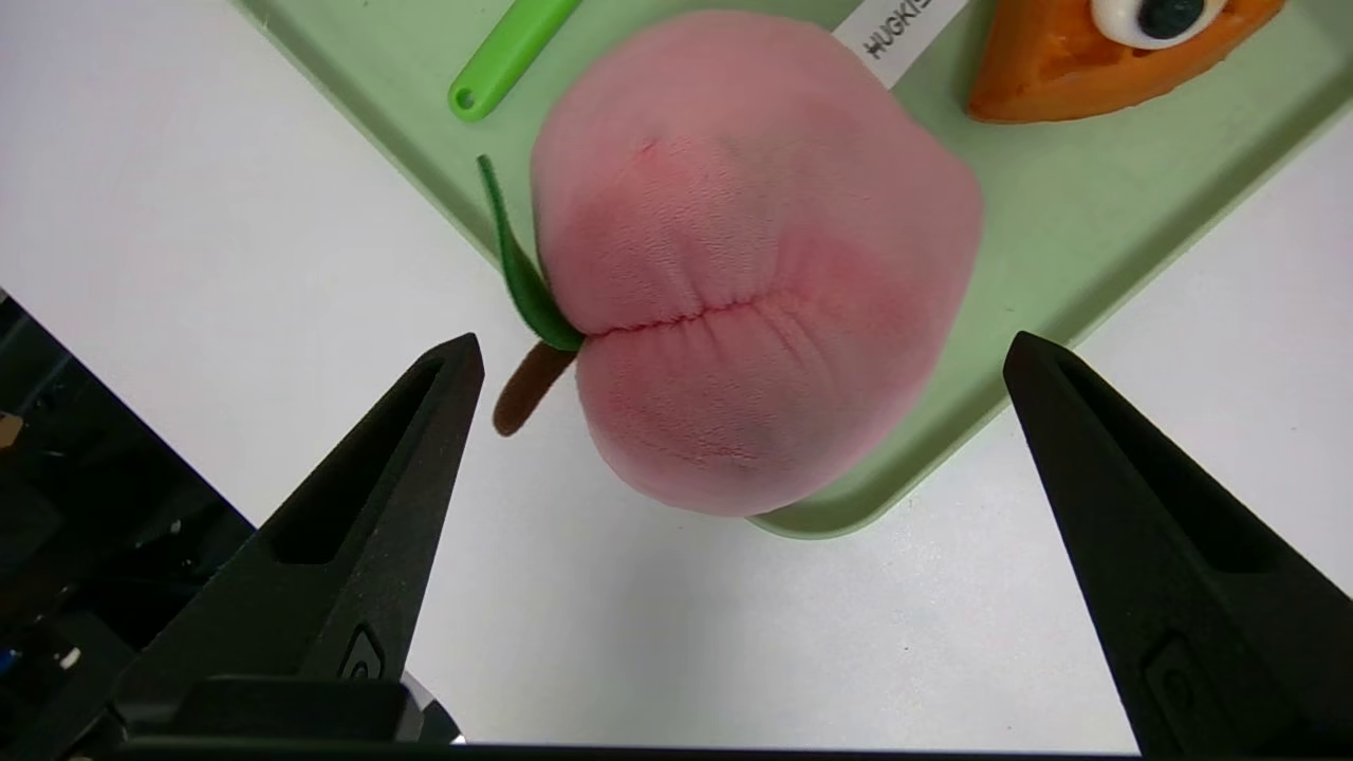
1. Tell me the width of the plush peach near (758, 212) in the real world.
approximately 10.9 centimeters
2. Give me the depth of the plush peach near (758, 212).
approximately 13.9 centimeters
